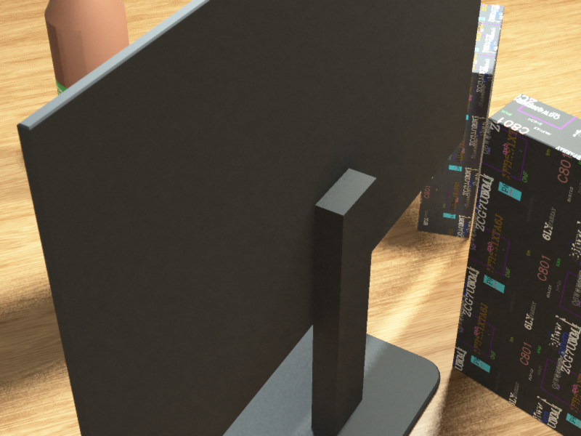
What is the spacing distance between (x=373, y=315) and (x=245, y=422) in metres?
0.201

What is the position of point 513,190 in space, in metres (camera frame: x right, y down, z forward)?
(0.188, -0.024, 0.867)

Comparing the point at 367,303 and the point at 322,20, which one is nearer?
the point at 322,20

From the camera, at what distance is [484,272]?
94.0cm

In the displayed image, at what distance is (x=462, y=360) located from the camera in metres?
1.024

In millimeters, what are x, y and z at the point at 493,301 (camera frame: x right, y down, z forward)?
(187, 77, 951)

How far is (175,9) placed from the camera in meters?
1.620

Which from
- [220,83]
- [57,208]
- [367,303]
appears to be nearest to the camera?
[57,208]

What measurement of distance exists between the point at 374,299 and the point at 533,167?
0.324 metres

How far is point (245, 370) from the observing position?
2.589 ft

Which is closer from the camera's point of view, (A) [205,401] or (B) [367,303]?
(A) [205,401]

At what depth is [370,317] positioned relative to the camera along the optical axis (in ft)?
3.593

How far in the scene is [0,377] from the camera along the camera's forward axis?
1.032m

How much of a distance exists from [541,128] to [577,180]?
5.3 centimetres

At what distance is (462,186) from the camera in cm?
114.9

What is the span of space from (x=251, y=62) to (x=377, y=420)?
0.458m

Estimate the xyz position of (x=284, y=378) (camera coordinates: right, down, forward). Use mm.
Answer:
(-6, 158, 1017)

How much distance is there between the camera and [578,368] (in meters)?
0.916

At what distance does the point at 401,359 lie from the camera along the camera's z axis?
1036 millimetres

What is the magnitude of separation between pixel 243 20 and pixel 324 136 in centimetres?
17.8

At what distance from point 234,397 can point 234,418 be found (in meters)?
0.024

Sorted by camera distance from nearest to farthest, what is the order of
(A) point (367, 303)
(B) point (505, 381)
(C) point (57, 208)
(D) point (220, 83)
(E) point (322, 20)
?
(C) point (57, 208), (D) point (220, 83), (E) point (322, 20), (A) point (367, 303), (B) point (505, 381)

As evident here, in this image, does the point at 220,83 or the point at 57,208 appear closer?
the point at 57,208
